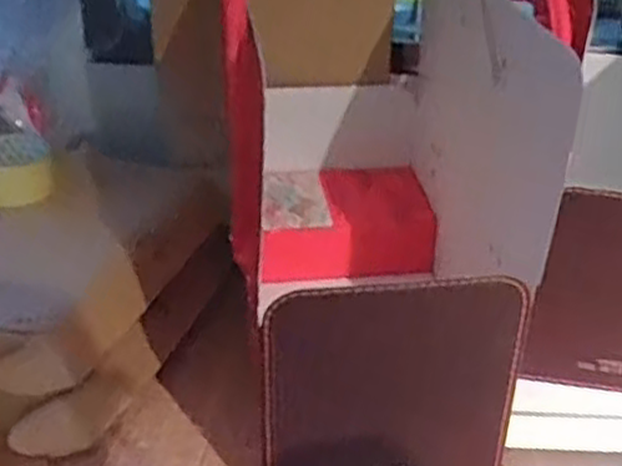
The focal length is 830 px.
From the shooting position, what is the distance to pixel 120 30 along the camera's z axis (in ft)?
3.136

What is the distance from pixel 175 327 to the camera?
81.1 centimetres

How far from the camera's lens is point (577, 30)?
63.3 cm

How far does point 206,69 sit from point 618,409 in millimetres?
521

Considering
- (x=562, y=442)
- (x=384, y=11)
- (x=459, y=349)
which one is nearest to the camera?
(x=459, y=349)

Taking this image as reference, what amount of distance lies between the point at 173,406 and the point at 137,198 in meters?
0.206

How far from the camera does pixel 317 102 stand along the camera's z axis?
881 mm

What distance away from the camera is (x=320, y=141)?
36.08 inches

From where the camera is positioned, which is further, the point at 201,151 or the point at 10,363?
the point at 201,151

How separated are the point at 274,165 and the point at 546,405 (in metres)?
0.395

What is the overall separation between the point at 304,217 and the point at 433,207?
5.24 inches

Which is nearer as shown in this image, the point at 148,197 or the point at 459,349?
the point at 459,349

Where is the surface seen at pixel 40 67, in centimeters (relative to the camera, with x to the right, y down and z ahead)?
(-28.7, -17.6, 89.8)

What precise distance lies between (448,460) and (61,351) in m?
0.326

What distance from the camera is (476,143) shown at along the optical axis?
0.707 m

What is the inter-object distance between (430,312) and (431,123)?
0.245 meters

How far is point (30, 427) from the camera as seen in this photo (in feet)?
2.230

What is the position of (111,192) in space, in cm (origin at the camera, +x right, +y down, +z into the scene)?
(-19.8, -4.0, 83.6)

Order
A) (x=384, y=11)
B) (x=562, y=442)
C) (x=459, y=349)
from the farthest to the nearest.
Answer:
1. (x=562, y=442)
2. (x=384, y=11)
3. (x=459, y=349)

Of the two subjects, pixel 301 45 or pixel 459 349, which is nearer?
pixel 459 349

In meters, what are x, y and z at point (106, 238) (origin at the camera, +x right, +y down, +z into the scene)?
(-0.187, 0.005, 0.769)

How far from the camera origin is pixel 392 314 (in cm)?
63.0

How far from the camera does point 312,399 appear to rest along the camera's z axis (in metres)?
0.687
